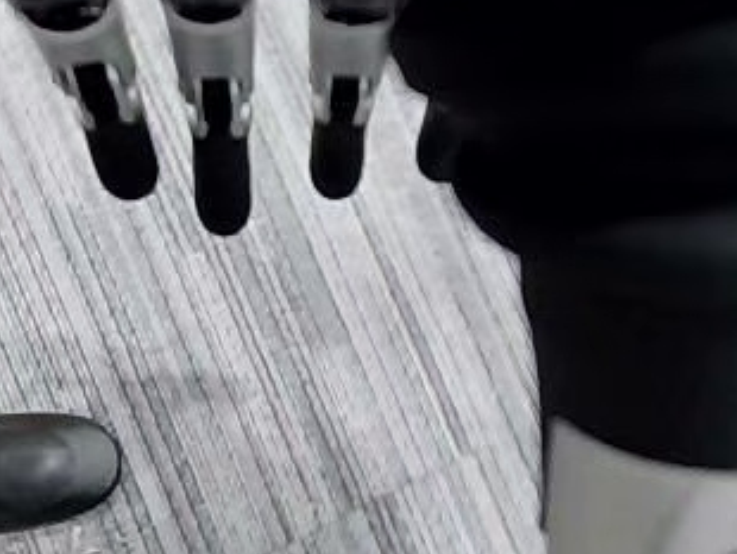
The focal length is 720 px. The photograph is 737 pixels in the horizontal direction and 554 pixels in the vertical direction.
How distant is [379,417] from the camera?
0.502 metres

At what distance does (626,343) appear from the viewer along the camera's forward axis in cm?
5.9

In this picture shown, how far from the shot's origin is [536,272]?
0.062 m

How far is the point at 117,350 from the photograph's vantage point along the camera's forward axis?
443 mm

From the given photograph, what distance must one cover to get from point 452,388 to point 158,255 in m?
0.232

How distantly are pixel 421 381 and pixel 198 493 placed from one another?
0.180 meters

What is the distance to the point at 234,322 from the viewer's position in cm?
48.0

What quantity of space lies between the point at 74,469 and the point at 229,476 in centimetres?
10.1

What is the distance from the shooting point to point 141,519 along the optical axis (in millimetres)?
420

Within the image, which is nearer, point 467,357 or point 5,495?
point 5,495

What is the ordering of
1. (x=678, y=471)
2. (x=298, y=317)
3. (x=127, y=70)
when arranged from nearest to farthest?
(x=678, y=471), (x=127, y=70), (x=298, y=317)

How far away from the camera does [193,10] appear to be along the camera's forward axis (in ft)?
0.380

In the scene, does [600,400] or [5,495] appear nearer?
[600,400]

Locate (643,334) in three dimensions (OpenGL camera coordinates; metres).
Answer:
(0.021, -0.005, -0.058)

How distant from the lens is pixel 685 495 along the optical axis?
0.064 m

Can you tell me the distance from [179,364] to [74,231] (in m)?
0.109

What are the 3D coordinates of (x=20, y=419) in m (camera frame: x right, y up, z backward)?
(-0.199, -0.081, -0.387)

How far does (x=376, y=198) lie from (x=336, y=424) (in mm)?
174

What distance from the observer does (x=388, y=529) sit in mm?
481

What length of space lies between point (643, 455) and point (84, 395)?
419 millimetres

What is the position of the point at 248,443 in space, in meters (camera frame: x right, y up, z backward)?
(-0.079, -0.110, -0.460)

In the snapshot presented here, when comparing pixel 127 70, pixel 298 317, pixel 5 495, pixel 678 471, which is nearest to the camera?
pixel 678 471

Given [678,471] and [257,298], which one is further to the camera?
[257,298]
